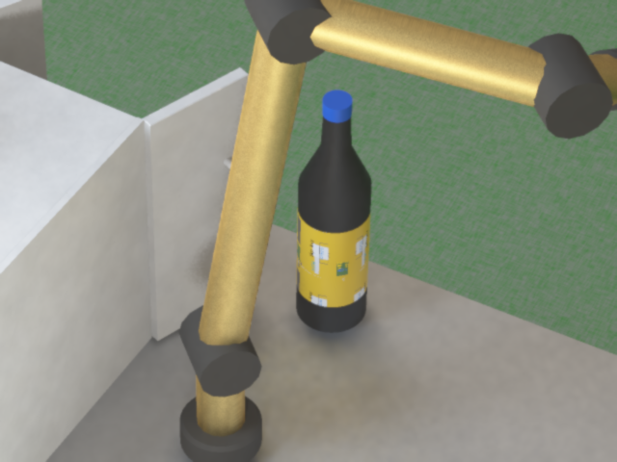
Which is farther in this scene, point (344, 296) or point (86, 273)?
point (344, 296)

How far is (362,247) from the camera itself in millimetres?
2877

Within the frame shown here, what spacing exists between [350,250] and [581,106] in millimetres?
507

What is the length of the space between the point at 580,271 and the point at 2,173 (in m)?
1.56

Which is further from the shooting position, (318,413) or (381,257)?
(381,257)

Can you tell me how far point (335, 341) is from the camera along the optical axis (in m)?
2.94

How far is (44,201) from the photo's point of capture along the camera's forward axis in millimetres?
2632

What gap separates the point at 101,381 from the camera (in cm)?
286.3

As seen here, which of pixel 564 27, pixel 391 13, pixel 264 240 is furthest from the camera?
pixel 564 27

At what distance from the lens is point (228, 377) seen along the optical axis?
271.8 centimetres

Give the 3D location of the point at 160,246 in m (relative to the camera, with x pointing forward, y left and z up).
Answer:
(2.836, 0.152, -0.016)

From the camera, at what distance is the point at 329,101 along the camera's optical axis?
9.052 feet

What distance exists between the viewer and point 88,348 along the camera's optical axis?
9.193ft

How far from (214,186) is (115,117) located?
0.17 metres

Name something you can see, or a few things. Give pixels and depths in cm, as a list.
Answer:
- bottle (334,226): 283.3 cm

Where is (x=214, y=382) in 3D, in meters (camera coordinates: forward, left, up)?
(2.715, 0.093, -0.149)

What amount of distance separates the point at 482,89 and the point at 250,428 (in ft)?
1.75

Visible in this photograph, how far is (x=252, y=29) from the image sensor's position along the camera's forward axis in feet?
14.53
